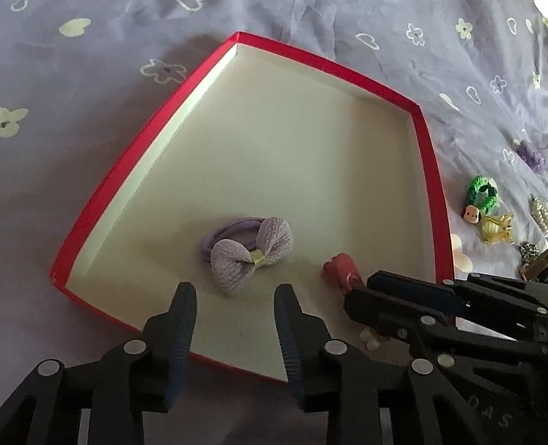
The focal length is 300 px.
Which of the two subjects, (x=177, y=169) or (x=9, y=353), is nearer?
(x=9, y=353)

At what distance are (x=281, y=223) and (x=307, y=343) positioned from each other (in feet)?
0.273

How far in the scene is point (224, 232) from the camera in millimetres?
157

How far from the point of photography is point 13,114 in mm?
150

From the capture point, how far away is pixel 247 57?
27.5 centimetres

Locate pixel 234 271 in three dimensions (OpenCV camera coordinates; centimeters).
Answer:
(-2.0, 2.5, 14.7)

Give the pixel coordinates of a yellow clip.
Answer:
(497,228)

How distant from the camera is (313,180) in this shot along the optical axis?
20.7cm

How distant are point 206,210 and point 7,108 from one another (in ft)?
0.624

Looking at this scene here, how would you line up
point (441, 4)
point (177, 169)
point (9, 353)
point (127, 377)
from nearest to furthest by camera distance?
point (127, 377), point (9, 353), point (177, 169), point (441, 4)

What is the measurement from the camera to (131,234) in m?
0.147

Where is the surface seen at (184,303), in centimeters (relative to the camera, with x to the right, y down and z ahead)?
(-3.1, 2.9, 9.8)

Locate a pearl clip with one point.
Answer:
[545, 214]

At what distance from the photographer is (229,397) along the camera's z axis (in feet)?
0.390

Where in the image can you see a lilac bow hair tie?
[251, 255]

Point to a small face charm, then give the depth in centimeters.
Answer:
(473, 214), 23.5 centimeters

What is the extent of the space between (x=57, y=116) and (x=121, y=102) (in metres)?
0.052

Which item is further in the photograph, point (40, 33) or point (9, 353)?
point (40, 33)

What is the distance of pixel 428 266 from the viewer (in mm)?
191

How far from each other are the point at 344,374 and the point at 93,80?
25.9 centimetres

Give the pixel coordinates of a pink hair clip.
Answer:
[339,274]

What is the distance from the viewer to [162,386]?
0.065 m
